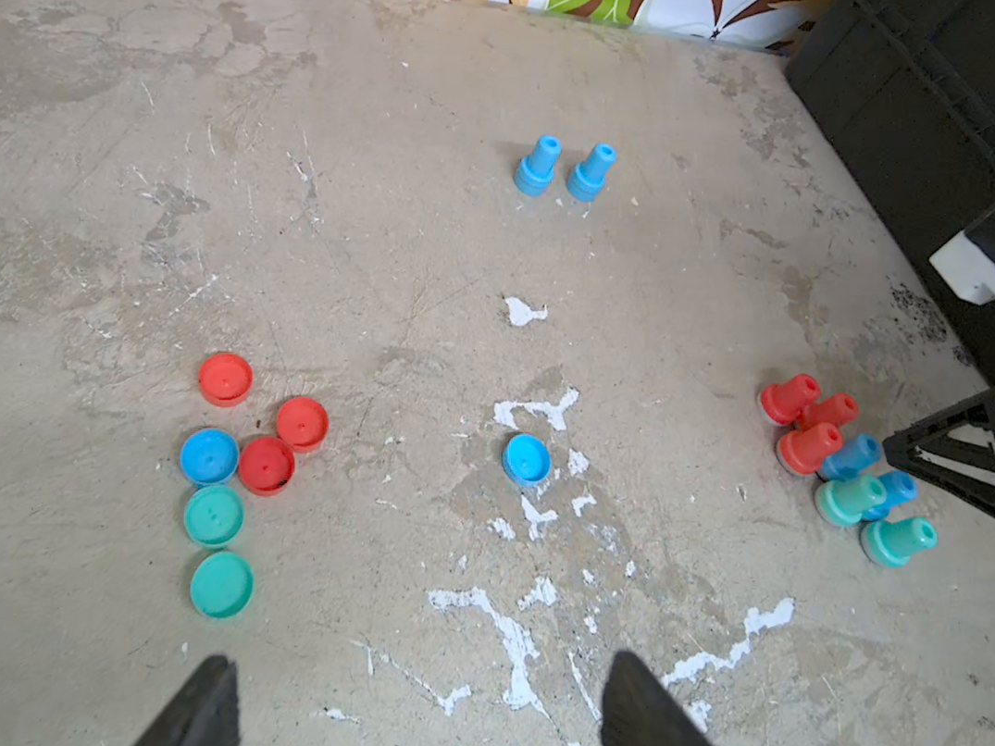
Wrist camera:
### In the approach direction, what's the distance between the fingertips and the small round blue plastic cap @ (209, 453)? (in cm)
It's 17.9 cm.

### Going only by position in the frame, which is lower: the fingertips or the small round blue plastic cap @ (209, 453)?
In the frame, the fingertips appear lower than the small round blue plastic cap @ (209, 453).

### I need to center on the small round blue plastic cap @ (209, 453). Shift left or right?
Left, I think.

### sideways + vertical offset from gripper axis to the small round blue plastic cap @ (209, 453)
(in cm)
The gripper should go 10.3 cm to the left and 9.2 cm down.

